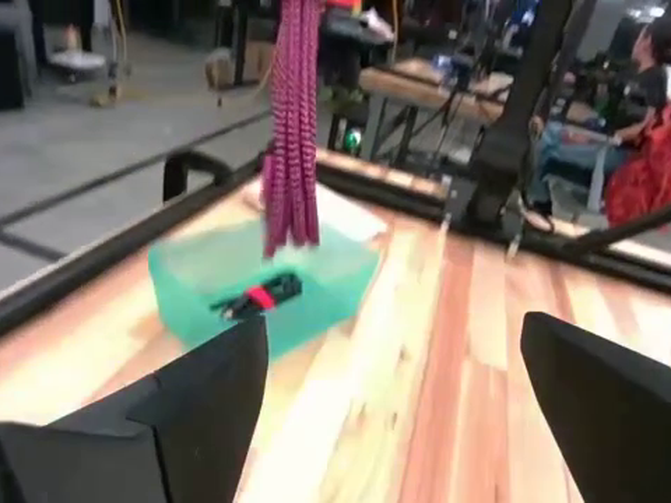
* **sensor-to-point at column 52, row 185 distance:** 7 feet
* **sensor-to-point at column 80, row 129 distance:** 10 feet
* **3D distance between the point at column 92, row 49 and the point at column 52, row 185:** 8 feet
* **measured distance the point at column 650, row 440 to the point at column 456, row 64:** 8 feet
* **the point at column 104, row 20 camera distance:** 15 feet
* **range to the point at column 92, row 49:** 13 feet
* **depth gap the point at column 456, row 64 vs the point at column 130, row 284:** 5 feet
